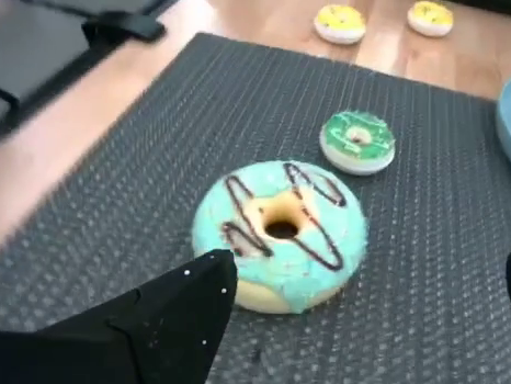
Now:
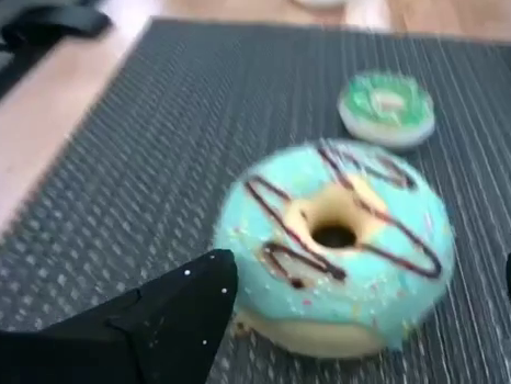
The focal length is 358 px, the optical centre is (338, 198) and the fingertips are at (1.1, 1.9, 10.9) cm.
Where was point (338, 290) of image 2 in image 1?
[263, 262]
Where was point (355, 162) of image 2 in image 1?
[308, 180]
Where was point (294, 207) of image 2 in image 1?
[254, 203]
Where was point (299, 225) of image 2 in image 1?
[255, 216]
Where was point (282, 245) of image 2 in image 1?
[236, 225]
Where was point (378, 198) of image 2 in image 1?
[316, 208]
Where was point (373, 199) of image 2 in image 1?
[312, 208]
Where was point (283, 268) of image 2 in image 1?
[232, 240]
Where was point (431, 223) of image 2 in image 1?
[348, 233]
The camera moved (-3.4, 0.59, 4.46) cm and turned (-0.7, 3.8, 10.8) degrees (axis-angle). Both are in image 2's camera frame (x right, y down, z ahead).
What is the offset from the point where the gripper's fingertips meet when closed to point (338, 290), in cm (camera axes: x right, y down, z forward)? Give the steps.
Match in image 1: (263, 262)
Lens distortion: small
Without the rotation = (263, 262) rotated by (0.7, -3.8, -10.8) degrees = (251, 274)
Disparity in x = 251 - 338 = -87 px
Pixels from centre = 251 - 338 = -87 px
Depth = (focal length * move right - pixels from centre * move ahead) / disparity = (358 * (-3.4) - (-87) * 4.46) / (-87) = (-1217.2 - (-388.02)) / (-87) = -829.18 / (-87) = 9.5 cm
Right of the camera = (x - centre x) * depth / focal length = (338 - 338) * 9.5 / 358 = 0.0 cm
Down from the camera = (y - centre y) * depth / focal length = (290 - 198) * 9.5 / 358 = 2.4 cm
Offset = (right, down, depth) - fingertips = (0.0, 2.4, 9.5) - (1.1, 1.9, 10.9) = (-1.1, 0.5, -1.4) cm
Between the fingers? yes
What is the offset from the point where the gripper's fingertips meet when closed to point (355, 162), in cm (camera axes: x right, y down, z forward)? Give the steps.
Match in image 1: (308, 180)
Lens distortion: small
Without the rotation = (308, 180) rotated by (0.7, -3.8, -10.8) degrees = (281, 184)
Disparity in x = 281 - 355 = -74 px
Pixels from centre = 281 - 338 = -57 px
Depth = (focal length * move right - pixels from centre * move ahead) / disparity = (358 * (-3.4) - (-57) * 4.46) / (-74) = (-1217.2 - (-254.22)) / (-74) = -962.98 / (-74) = 13.0 cm
Right of the camera = (x - centre x) * depth / focal length = (355 - 338) * 13.0 / 358 = 0.6 cm
Down from the camera = (y - centre y) * depth / focal length = (162 - 198) * 13.0 / 358 = -1.3 cm
Offset = (right, down, depth) - fingertips = (0.6, -1.3, 13.0) - (1.1, 1.9, 10.9) = (-0.5, -3.2, 2.1) cm
Between the fingers? no
